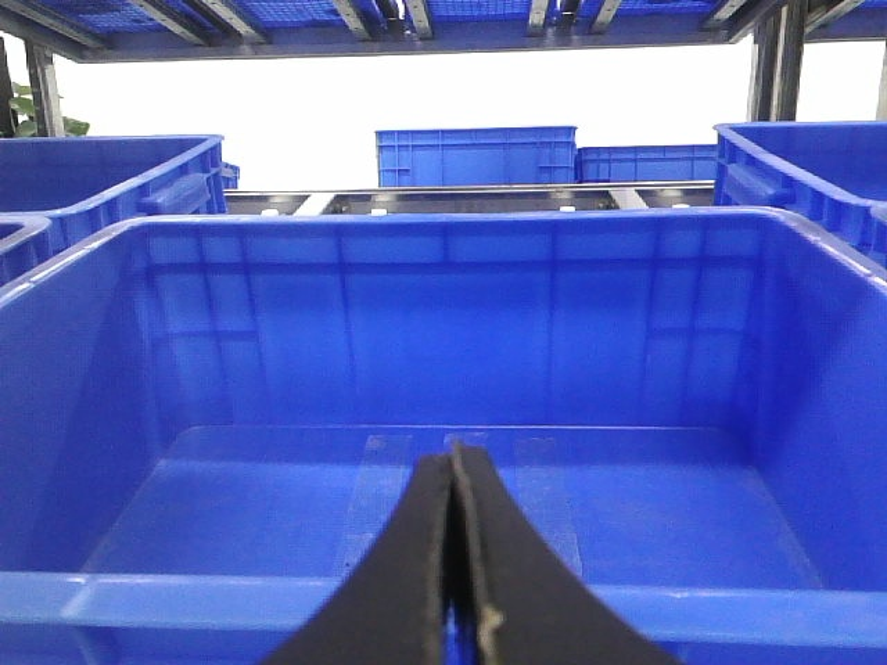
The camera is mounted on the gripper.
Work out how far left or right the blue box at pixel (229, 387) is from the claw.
left 15.0 cm
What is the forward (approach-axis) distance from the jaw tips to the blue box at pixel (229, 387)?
33.6 cm
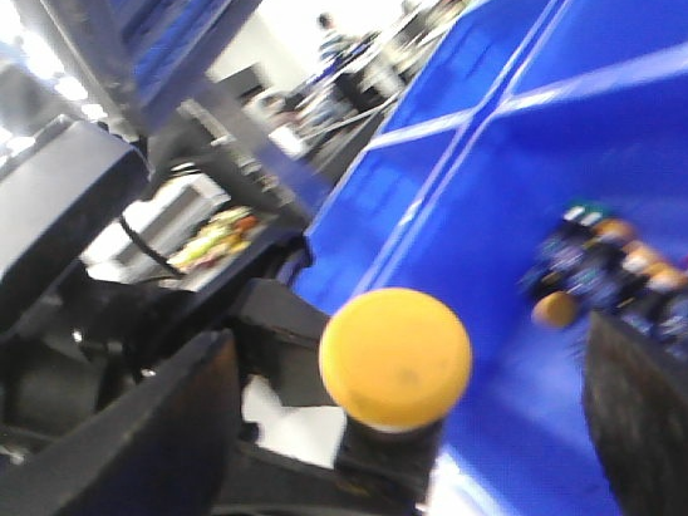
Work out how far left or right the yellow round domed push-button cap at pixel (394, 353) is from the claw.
left 0.3 cm
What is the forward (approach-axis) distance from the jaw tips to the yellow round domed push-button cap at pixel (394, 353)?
3.3 cm
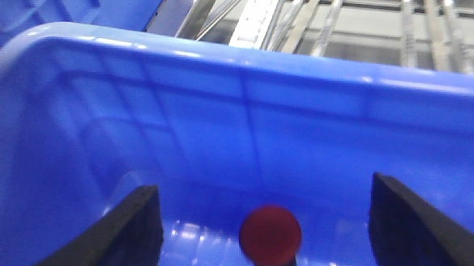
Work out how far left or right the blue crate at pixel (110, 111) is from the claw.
left 10.8 cm
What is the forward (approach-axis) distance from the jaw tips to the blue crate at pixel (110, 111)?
17.1 cm
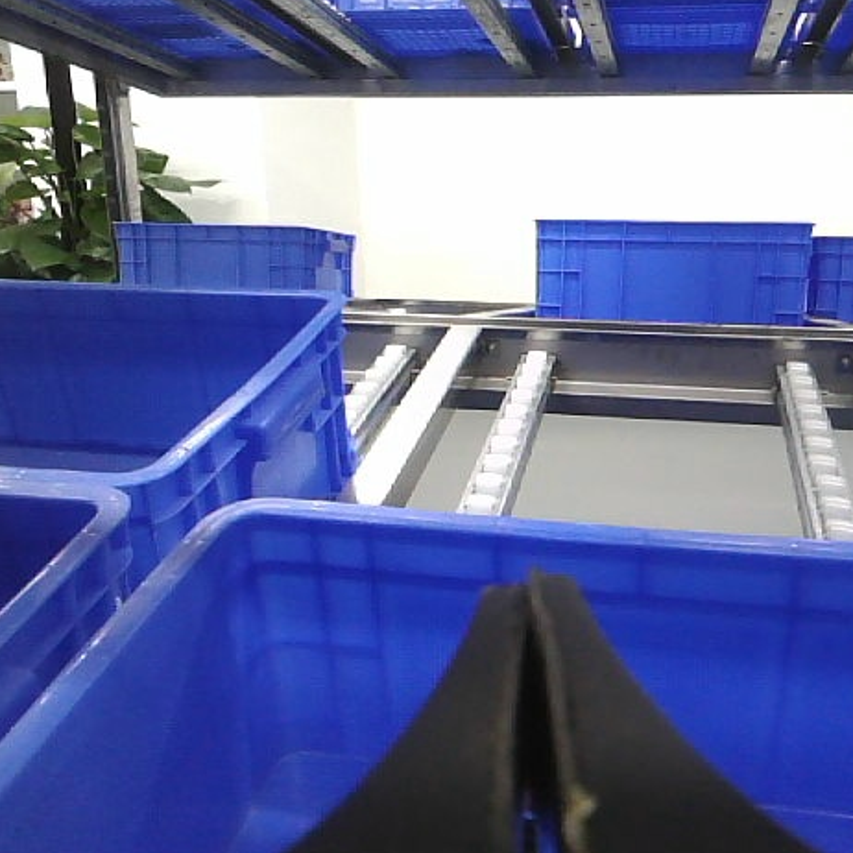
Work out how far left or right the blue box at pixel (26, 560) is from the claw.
left 25.4 cm
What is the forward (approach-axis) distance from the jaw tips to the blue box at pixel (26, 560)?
32.0 cm
